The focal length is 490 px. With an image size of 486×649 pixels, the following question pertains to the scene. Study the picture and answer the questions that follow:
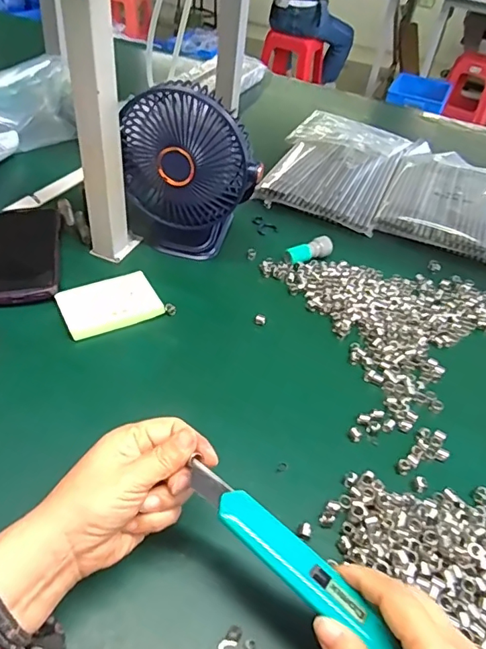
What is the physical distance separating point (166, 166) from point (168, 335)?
176 mm

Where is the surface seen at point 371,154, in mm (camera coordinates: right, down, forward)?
(216, -285, 827)

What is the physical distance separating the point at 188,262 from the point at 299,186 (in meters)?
0.239

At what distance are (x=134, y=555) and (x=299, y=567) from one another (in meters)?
0.126

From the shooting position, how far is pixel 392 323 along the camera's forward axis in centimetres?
52.8

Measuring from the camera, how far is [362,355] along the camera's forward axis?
19.57 inches

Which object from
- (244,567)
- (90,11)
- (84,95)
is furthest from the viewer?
(84,95)

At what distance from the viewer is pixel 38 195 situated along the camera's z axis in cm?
66.2

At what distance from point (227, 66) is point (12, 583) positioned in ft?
2.278

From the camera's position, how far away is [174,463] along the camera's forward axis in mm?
296

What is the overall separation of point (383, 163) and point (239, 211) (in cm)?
29.6

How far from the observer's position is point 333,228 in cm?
68.4

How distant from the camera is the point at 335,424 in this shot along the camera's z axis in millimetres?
433

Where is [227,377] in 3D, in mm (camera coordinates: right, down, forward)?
(-15, 50, 469)

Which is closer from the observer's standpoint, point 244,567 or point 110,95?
point 244,567

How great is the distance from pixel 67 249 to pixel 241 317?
21.7 cm

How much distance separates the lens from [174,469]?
29.7 centimetres

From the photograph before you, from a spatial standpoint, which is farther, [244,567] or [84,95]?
[84,95]

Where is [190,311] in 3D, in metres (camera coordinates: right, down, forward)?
(-0.056, -0.014, 0.527)

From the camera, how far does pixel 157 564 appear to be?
334 mm

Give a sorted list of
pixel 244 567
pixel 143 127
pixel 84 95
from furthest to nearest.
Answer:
1. pixel 143 127
2. pixel 84 95
3. pixel 244 567

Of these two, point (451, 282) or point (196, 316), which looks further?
point (451, 282)

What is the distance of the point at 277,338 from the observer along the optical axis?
20.20 inches
